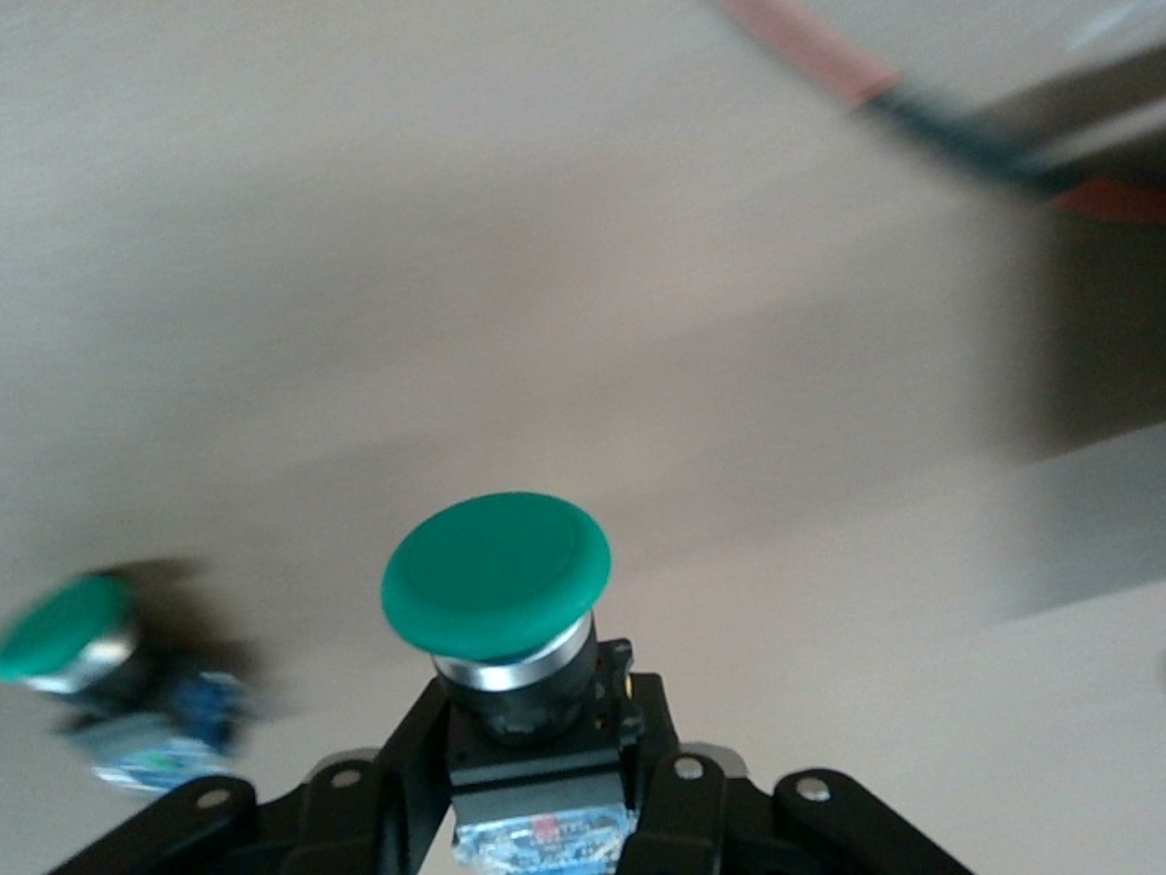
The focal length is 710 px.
A gripper closing on the green-capped button located at (496, 575) needs an opening of about 4 centimetres.
The range from the camera to the green-capped button located at (496, 575) is 12 centimetres.
